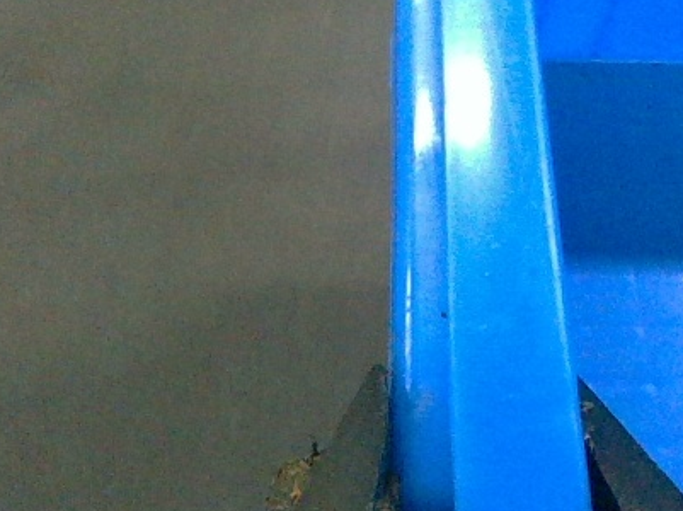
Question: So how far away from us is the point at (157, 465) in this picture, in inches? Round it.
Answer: ~14 inches

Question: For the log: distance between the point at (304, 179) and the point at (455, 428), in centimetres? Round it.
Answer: ~44 centimetres

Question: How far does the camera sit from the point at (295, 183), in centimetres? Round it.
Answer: ~51 centimetres

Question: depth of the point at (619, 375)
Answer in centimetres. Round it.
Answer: ~24 centimetres

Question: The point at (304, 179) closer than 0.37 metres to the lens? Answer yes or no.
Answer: No

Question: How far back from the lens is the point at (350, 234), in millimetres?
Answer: ~460 millimetres

